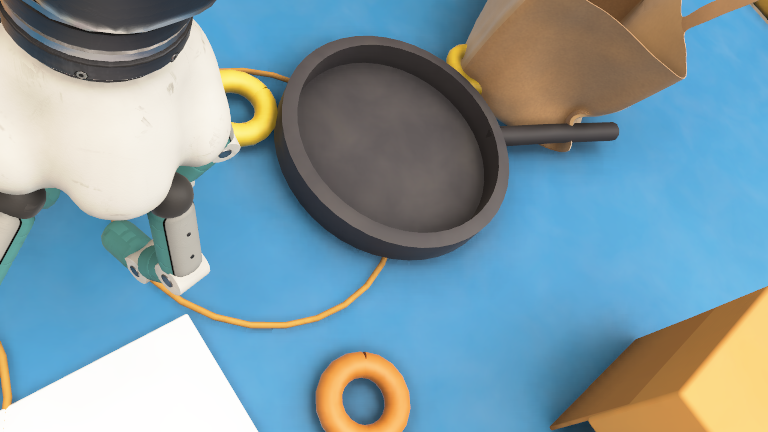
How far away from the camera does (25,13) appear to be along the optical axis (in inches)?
7.48

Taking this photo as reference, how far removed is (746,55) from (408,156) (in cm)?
49.2

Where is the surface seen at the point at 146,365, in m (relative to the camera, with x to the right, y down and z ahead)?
(-0.130, 0.082, 0.368)

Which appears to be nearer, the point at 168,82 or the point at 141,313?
the point at 168,82

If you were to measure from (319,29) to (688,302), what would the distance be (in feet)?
1.223

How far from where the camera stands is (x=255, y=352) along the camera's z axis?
397 millimetres

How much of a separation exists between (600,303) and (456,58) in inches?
8.79

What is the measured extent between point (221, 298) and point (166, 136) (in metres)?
0.182

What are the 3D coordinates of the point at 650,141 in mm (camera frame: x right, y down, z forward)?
(249, -69, 626)

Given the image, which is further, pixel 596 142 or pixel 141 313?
pixel 596 142

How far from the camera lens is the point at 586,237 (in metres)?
0.541

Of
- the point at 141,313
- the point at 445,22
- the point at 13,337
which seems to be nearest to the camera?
the point at 13,337

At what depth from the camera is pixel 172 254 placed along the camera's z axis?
0.286 meters

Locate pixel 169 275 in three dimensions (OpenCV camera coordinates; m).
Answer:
(-0.095, 0.026, 0.298)

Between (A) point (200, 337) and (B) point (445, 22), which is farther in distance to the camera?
(B) point (445, 22)

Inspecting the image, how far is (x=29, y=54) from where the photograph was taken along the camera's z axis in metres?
0.205

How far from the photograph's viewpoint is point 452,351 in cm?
44.8

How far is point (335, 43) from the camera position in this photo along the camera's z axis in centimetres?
49.2

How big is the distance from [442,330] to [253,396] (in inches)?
5.31

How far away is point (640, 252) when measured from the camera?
1.827 feet

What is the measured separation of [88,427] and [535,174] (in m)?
0.372

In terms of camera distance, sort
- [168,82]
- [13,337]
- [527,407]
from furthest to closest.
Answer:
[527,407] → [13,337] → [168,82]

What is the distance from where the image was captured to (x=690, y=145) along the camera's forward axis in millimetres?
647
